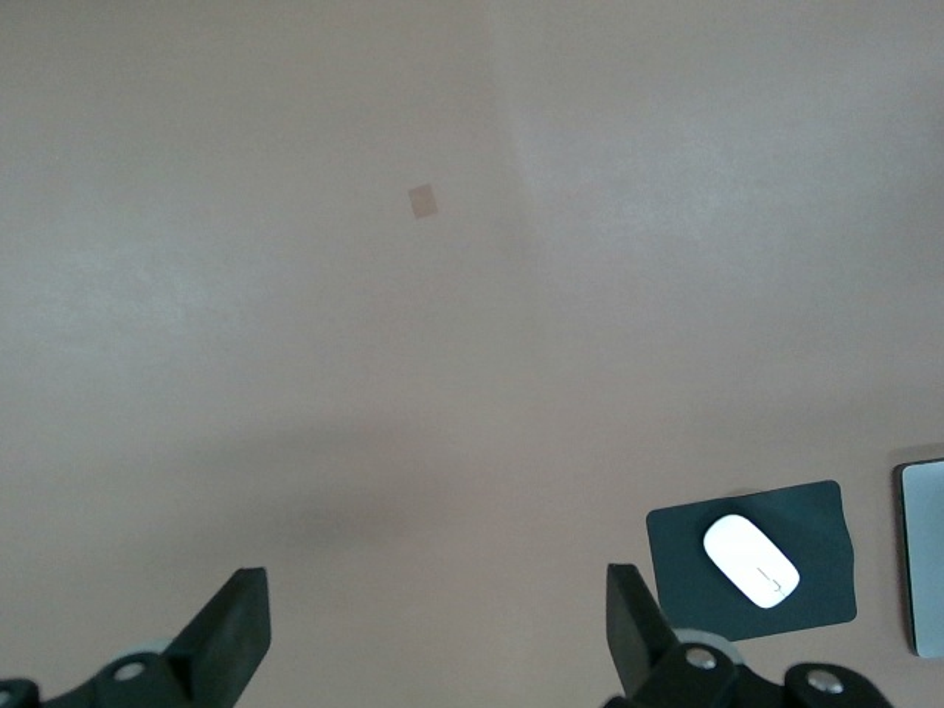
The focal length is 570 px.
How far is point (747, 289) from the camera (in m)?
0.580
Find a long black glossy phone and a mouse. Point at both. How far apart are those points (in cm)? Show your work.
Long black glossy phone: at (922, 478), depth ≈ 59.2 cm
Mouse: at (748, 559), depth ≈ 58.8 cm
Offset in the image plane ≈ 20.3 cm
Depth offset = 59.2 - 58.8 = 0.4 cm
Distance = sqrt(offset in the image plane^2 + depth offset^2) = sqrt(20.3^2 + 0.4^2) = 20.3 cm
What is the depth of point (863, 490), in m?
0.601
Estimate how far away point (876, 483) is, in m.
0.600
